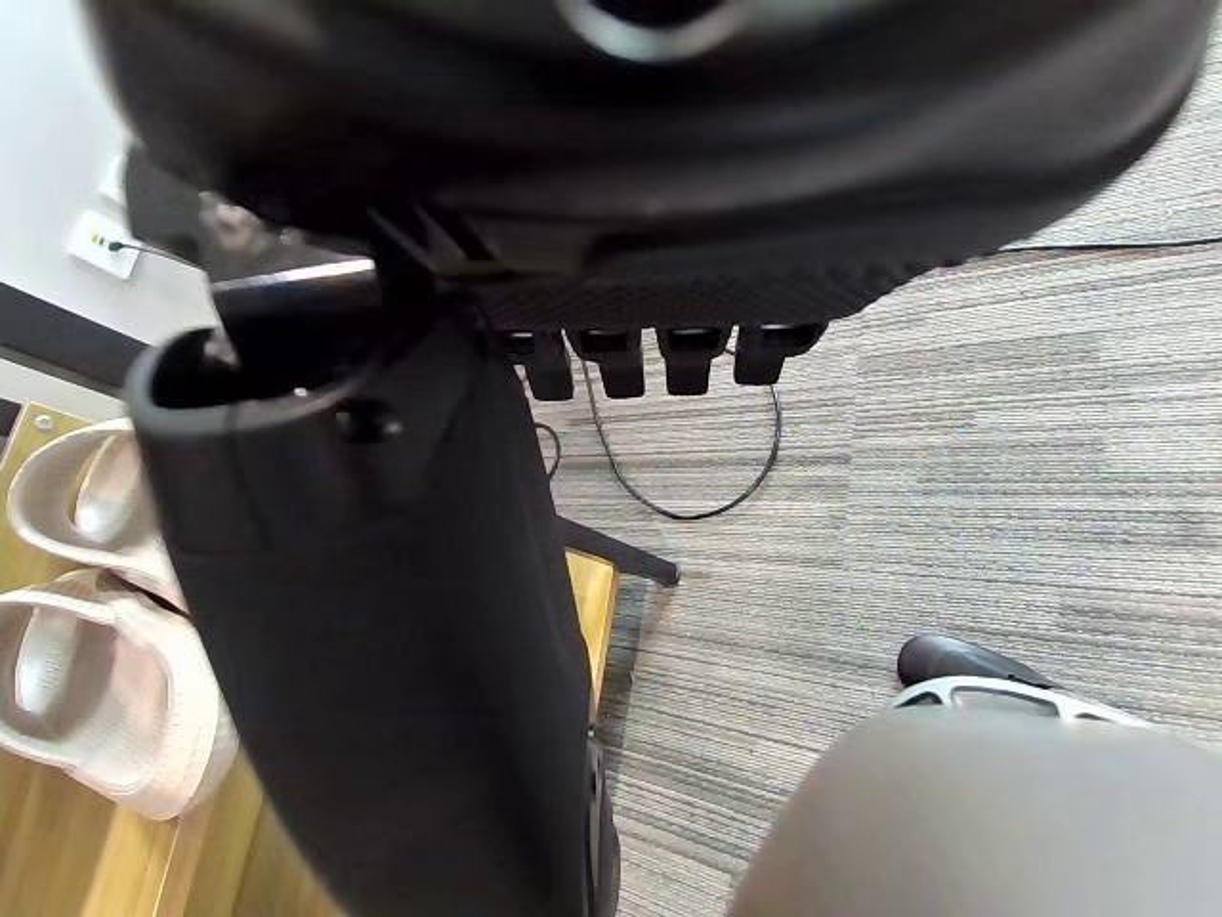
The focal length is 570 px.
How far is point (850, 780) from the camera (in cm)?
12.4
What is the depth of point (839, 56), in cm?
3.9
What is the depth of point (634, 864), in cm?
60.7
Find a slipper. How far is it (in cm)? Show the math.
Pixel: (111, 702)
Edges: (70, 774), (152, 602)
Size in pixels = √((152 − 70)² + (774 − 602)²) = 191 px
Actual size ≈ 9.2 cm
Distance from the camera = focal length × actual size / size in pixels = 570 × 9.2 / 191 = 27.5 cm
